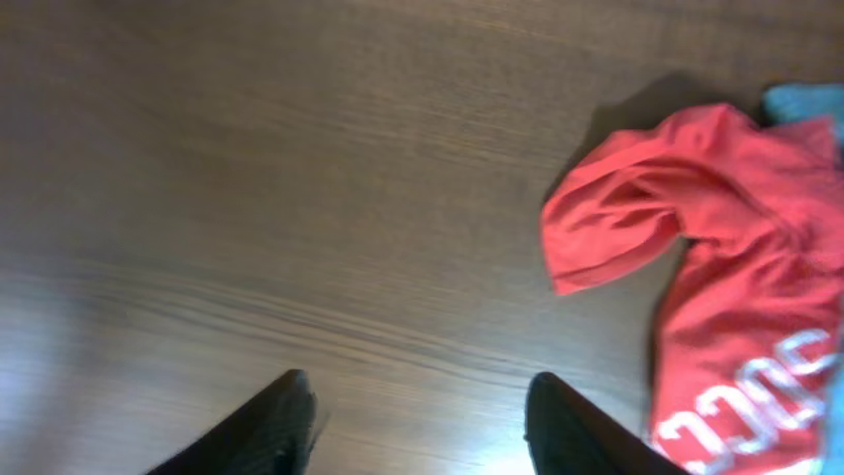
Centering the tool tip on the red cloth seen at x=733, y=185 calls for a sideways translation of 228 mm to the right.
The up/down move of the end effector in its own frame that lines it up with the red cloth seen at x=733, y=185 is 23 mm down.
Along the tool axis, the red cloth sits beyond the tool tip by 227 mm.
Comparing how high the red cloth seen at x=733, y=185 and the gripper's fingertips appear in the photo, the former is higher.
